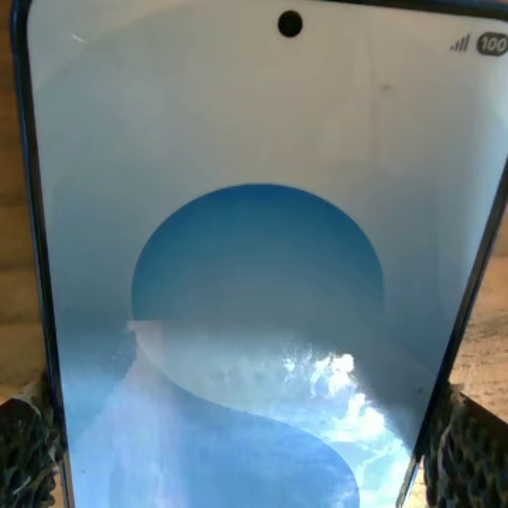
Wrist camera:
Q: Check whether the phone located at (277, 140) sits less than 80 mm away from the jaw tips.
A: Yes.
